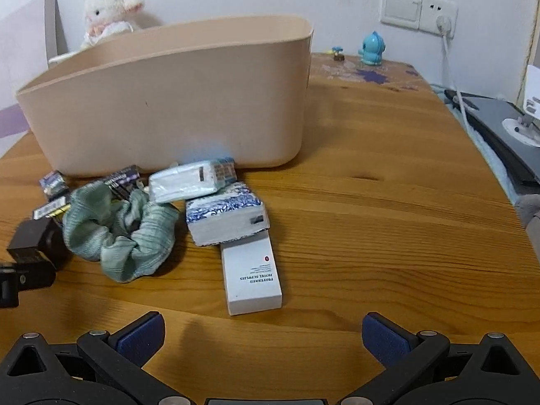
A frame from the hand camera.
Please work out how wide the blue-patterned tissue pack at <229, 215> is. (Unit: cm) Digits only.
4.5
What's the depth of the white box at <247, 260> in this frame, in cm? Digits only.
18.5
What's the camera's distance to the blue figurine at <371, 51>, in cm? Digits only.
49.0
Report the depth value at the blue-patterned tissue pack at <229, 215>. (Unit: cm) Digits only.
17.7
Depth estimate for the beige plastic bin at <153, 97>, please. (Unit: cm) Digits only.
20.3
